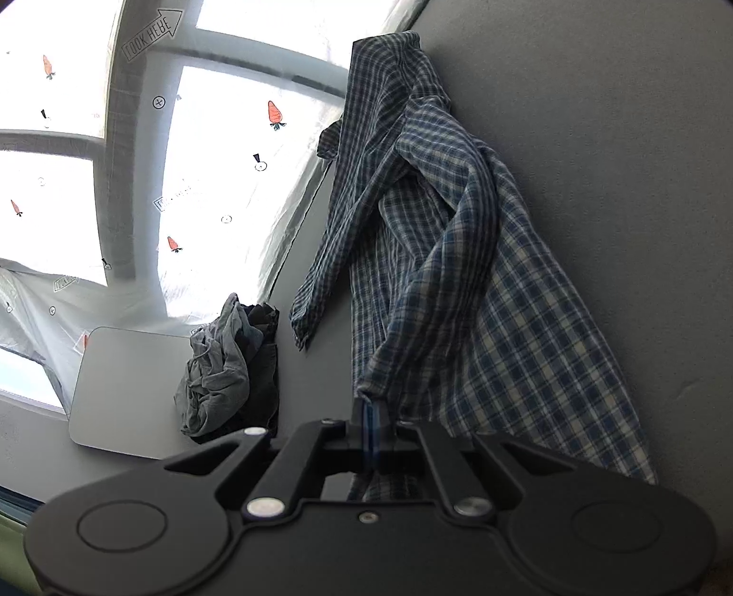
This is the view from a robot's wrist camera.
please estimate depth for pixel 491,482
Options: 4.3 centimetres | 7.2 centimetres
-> 7.2 centimetres
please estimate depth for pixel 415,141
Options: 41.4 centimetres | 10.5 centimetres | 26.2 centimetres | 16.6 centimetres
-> 26.2 centimetres
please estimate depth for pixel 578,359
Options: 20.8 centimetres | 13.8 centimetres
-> 13.8 centimetres
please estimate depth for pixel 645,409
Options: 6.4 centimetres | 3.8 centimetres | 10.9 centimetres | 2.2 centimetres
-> 10.9 centimetres
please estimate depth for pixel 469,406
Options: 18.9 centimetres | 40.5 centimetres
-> 18.9 centimetres
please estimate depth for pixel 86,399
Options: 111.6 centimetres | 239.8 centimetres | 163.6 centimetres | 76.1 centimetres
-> 76.1 centimetres
